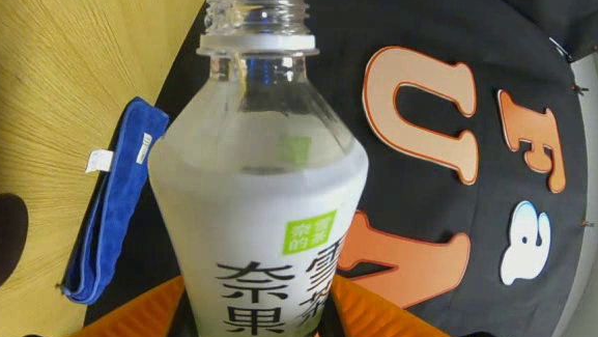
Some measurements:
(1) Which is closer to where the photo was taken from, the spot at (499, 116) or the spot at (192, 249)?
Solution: The spot at (192, 249).
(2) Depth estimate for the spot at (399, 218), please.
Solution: 21.7 in.
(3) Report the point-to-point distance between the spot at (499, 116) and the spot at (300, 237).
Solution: 31.5 in.
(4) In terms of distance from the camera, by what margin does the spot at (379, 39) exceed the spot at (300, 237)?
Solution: 21.0 in.
